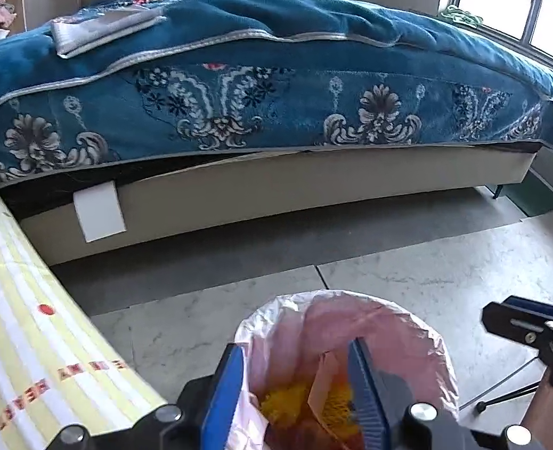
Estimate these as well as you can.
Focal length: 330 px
Roughly how far is the spot at (86, 107) from the pale marbled tile floor @ (429, 286) in the actual scene?
81.8 centimeters
whether the blue floral blanket @ (242, 89) is farther from the viewer than the pale marbled tile floor @ (429, 286)
Yes or no?
no
In terms of distance to the camera, which is greater: the spot at (25, 188) or the spot at (156, 338)?
the spot at (156, 338)
